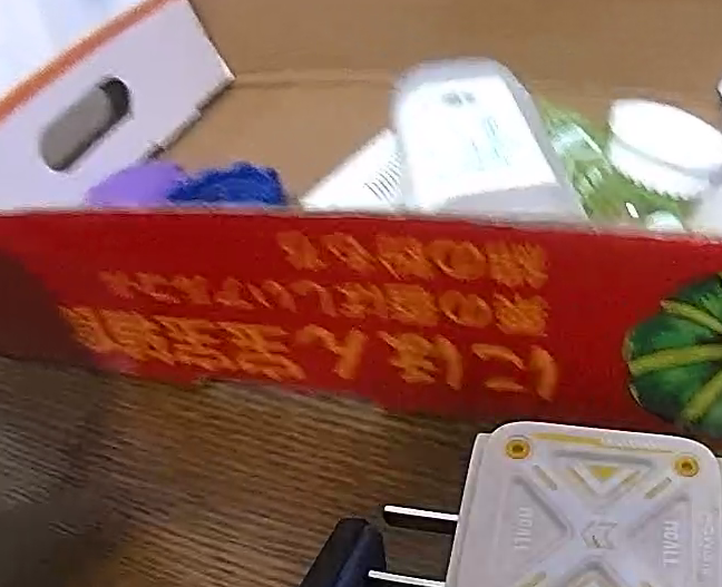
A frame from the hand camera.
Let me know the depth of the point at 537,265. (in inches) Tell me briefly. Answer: Looking through the camera, the point at 537,265 is about 5.4 in away.
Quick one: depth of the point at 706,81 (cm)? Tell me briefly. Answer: The point at 706,81 appears at a camera distance of 30.1 cm.
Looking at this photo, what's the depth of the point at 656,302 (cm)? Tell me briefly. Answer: The depth of the point at 656,302 is 13.2 cm.
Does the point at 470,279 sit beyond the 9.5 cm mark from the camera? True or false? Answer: True.
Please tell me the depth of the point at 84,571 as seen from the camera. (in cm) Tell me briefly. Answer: From the lens, the point at 84,571 is about 16.8 cm away.
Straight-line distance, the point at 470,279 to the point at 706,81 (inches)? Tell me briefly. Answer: The point at 470,279 and the point at 706,81 sit about 9.4 in from each other.
